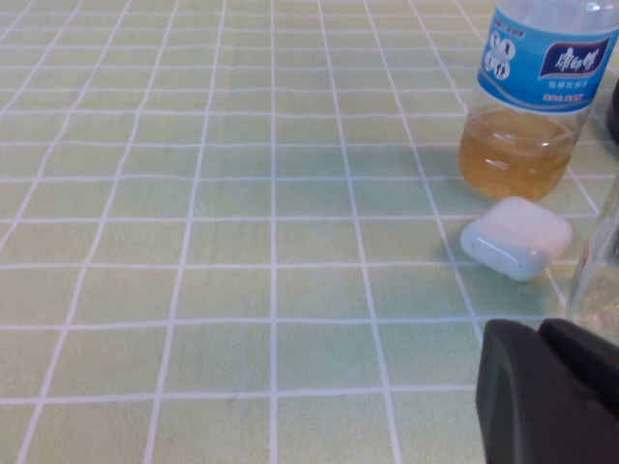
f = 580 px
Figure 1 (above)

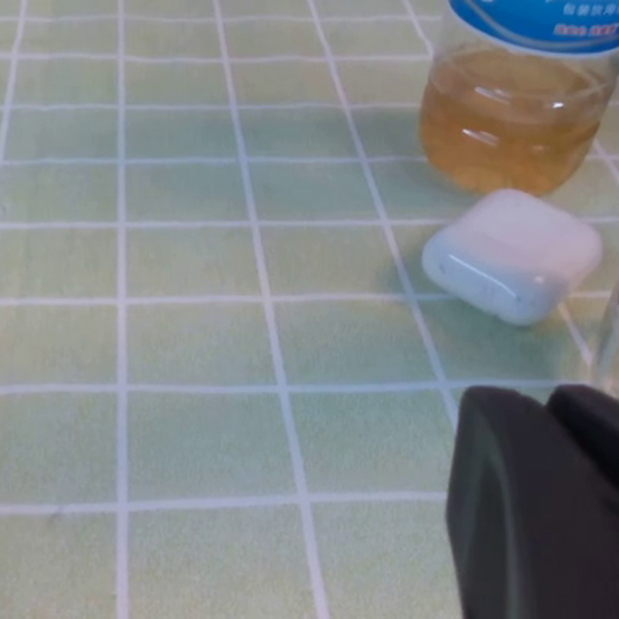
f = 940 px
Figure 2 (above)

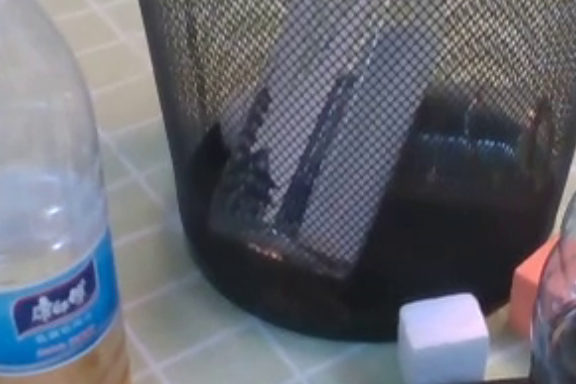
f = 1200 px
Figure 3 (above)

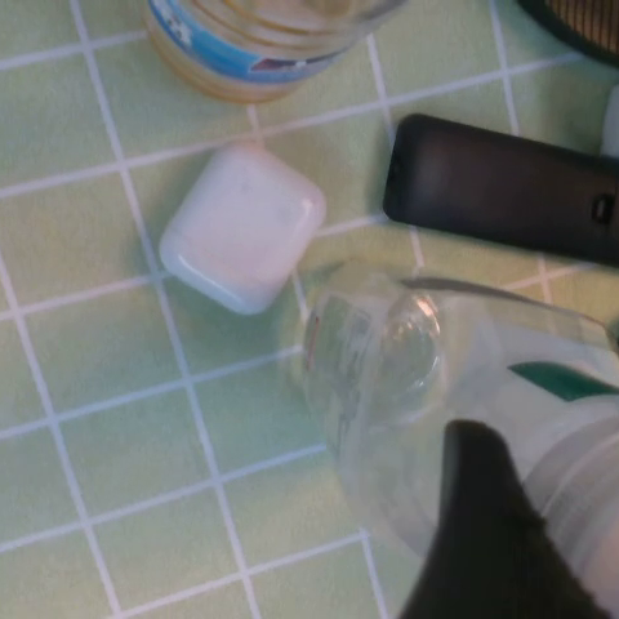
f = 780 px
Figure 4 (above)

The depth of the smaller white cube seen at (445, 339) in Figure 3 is 0.486 m.
